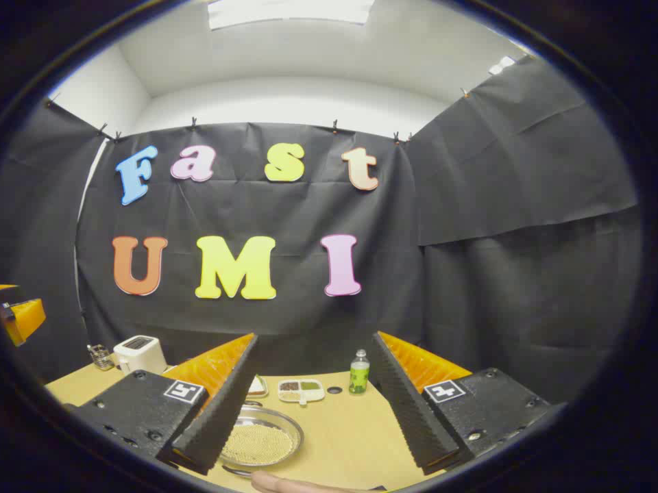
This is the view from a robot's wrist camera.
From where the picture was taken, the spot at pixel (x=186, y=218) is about 0.873 m away.
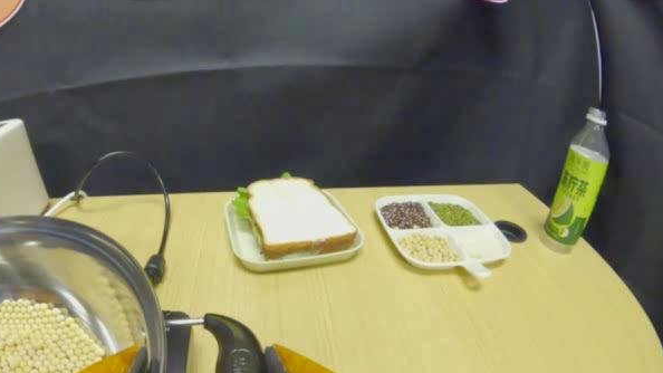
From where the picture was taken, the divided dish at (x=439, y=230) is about 0.458 m away.
